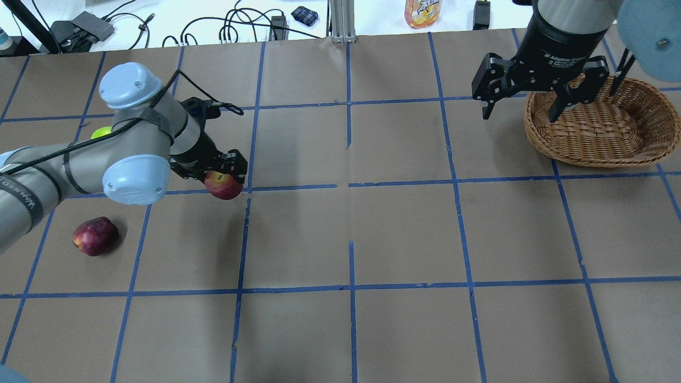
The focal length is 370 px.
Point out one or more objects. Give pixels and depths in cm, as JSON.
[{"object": "dark red apple", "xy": [96, 236], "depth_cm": 79.5}, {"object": "black adapter", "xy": [481, 10], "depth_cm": 116.6}, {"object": "aluminium frame post", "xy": [342, 11], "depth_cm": 97.2}, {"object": "orange juice bottle", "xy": [419, 14], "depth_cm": 113.8}, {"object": "black usb hub", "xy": [79, 34], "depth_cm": 122.8}, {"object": "black cable bundle", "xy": [274, 19], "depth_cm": 121.1}]
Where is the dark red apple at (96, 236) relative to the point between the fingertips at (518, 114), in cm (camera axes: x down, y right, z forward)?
20.9, -78.2, 25.4
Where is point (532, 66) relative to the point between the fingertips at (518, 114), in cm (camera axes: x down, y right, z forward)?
-3.2, -3.9, -11.5
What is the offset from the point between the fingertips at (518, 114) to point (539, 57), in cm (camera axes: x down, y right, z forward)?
-3.7, -3.8, -13.0
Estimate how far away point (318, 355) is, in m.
0.73
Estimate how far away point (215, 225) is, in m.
0.86
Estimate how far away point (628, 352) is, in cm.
71.5
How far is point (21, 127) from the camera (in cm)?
101.1
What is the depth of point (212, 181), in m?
0.77
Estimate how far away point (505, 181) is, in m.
0.86
